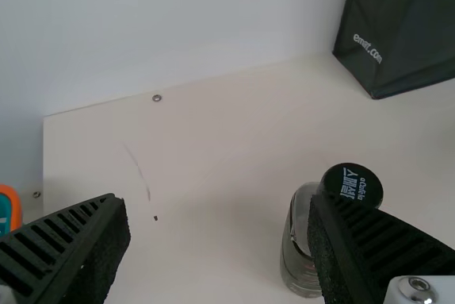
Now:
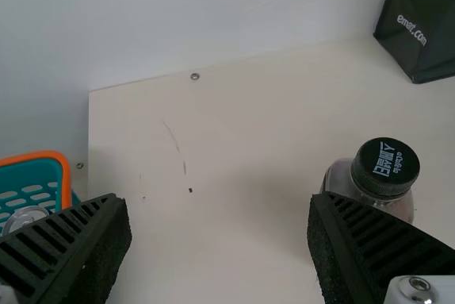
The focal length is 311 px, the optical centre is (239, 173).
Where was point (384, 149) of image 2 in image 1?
[348, 175]
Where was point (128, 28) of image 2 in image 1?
[82, 51]
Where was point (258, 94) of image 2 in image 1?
[223, 114]
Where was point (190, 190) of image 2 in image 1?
[155, 218]
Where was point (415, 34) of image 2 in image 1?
[371, 52]
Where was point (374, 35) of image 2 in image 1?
[333, 53]
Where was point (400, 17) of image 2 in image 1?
[356, 35]
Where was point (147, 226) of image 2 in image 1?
hidden
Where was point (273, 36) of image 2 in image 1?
[235, 56]
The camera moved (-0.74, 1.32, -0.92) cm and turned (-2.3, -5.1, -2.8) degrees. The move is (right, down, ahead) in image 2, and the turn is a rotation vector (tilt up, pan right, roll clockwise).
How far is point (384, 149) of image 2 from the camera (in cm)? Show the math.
Same point in image 1: (348, 175)
Lens distortion: small
Without the rotation = (348, 175) rotated by (2.3, 5.1, 2.8) degrees = (380, 169)
Shift in y = 169 - 149 = 20 px
Pixels from centre = 169 - 173 = -4 px
Depth = (focal length · move down - pixels from centre · move ahead) / shift = (311 · 1.32 - (-4) · (-0.92)) / 20 = (410.52 - 3.68) / 20 = 406.84 / 20 = 20.3 cm
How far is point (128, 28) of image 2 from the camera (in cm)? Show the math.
Same point in image 1: (82, 51)
Lens distortion: small
Without the rotation = (82, 51) rotated by (2.3, 5.1, 2.8) degrees = (119, 35)
Shift in x = 119 - 128 = -9 px, too small to triangulate
Estimated depth ≈ 42.4 cm
